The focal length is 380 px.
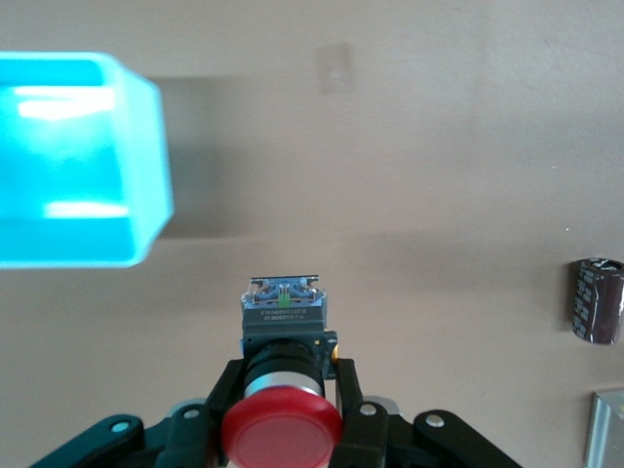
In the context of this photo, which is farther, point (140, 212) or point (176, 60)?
point (176, 60)

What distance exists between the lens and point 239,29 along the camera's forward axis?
0.238m

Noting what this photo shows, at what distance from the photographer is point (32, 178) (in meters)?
0.265

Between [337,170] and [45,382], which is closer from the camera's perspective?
[337,170]

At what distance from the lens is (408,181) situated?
10.71 inches

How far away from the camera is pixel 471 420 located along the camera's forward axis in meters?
0.345

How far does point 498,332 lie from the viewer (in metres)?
0.316

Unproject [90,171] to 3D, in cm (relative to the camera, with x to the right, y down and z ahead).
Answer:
(-15.8, -4.7, 26.4)

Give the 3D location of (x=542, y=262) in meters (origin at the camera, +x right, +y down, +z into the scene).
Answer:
(0.179, 0.019, 0.296)

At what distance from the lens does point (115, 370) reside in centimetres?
31.7

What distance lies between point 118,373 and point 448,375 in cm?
28.3

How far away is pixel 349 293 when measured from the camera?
0.984 feet

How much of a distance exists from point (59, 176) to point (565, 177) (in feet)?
1.193

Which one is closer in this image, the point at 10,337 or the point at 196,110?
the point at 196,110

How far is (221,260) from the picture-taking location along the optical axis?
0.944 ft

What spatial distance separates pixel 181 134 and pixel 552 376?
1.200 feet

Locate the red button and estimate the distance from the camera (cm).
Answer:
(281, 428), 11.5 cm

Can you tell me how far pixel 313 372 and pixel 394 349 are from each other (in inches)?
7.95
